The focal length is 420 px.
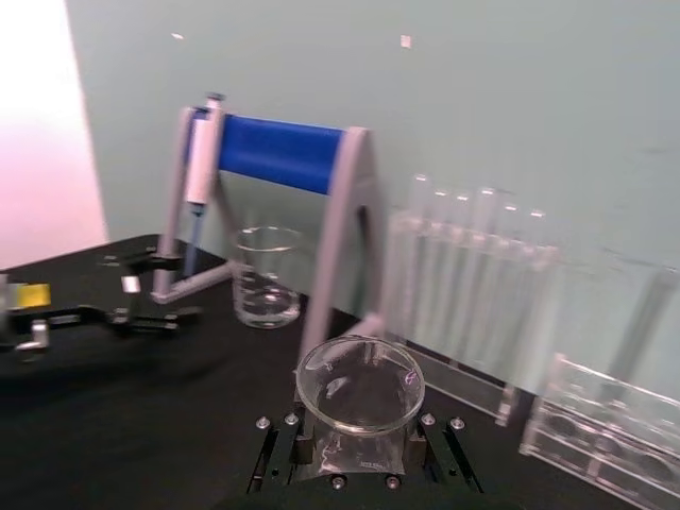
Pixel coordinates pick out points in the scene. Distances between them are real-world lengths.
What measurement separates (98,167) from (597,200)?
39.93 inches

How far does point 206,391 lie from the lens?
1.467 ft

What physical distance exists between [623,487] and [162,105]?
32.75 inches

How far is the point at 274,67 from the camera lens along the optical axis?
0.568 m

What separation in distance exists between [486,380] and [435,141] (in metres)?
0.280

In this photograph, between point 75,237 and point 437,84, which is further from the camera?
point 75,237

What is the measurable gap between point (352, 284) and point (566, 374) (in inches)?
11.27

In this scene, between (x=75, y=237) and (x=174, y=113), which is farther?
(x=75, y=237)

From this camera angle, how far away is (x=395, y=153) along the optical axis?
493 mm

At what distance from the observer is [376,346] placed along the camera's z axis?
0.531ft

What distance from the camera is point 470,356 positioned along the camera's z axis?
0.506m

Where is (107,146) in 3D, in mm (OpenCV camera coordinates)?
(-509, -243, 920)

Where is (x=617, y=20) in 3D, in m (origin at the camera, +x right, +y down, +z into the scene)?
(0.225, -0.189, 0.333)

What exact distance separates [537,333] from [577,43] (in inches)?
11.15

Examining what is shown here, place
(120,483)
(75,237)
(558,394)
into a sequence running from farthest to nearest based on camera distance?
(75,237) > (558,394) > (120,483)

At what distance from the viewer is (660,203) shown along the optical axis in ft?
1.147

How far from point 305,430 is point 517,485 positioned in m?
0.309

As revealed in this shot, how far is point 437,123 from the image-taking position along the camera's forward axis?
0.451 meters

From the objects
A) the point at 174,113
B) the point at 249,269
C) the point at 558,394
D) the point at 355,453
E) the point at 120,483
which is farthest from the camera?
the point at 174,113

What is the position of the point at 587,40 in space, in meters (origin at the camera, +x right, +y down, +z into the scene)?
(0.210, -0.181, 0.349)

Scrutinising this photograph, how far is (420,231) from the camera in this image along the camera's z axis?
0.430 metres

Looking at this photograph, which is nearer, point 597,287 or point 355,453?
point 355,453

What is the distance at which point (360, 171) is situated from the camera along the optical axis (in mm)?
424
